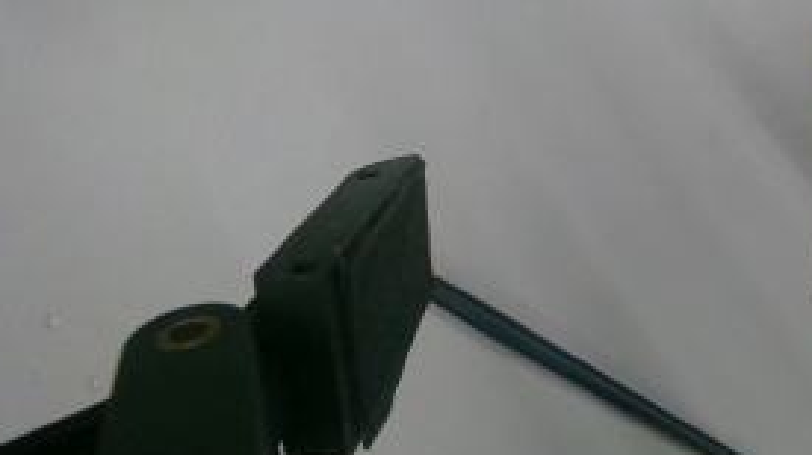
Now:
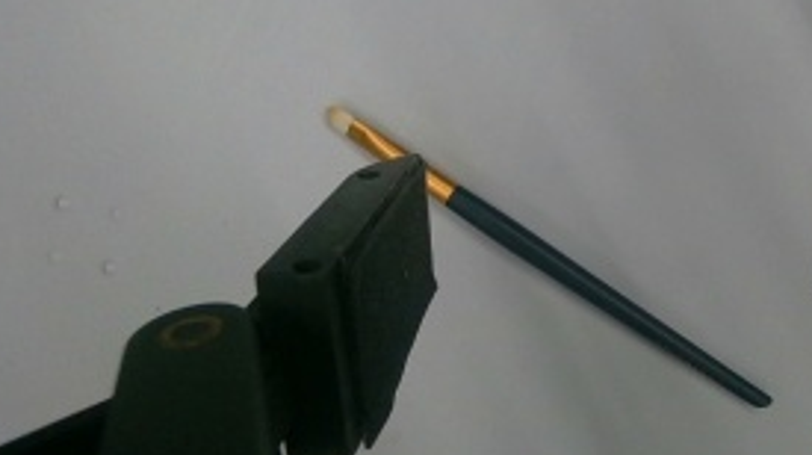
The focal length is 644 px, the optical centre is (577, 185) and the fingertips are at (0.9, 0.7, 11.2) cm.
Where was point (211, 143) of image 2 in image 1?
[200, 253]
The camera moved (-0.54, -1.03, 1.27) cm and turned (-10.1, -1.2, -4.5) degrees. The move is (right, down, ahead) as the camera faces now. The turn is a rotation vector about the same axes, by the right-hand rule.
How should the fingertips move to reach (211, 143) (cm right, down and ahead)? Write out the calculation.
Same point in image 1: (200, 253)
Lens distortion: small
With the camera's turn undone = (200, 253) rotated by (10.1, 1.2, 4.5) degrees = (218, 110)
Shift in y = 110 - 143 = -33 px
Pixels from centre = 110 - 185 = -75 px
Depth = (focal length · move down - pixels from centre · move ahead) / shift = (644 · (-1.03) - (-75) · 1.27) / (-33) = (-663.32 - (-95.25)) / (-33) = -568.07 / (-33) = 17.2 cm
Right of the camera = (x - centre x) · depth / focal length = (211 - 577) · 17.2 / 644 = -9.8 cm
Down from the camera = (y - centre y) · depth / focal length = (143 - 185) · 17.2 / 644 = -1.1 cm
From the fingertips = (right, down, depth) - fingertips = (-9.8, -1.1, 17.2) - (0.9, 0.7, 11.2) = (-10.7, -1.8, 6.0) cm
Between the fingers? no
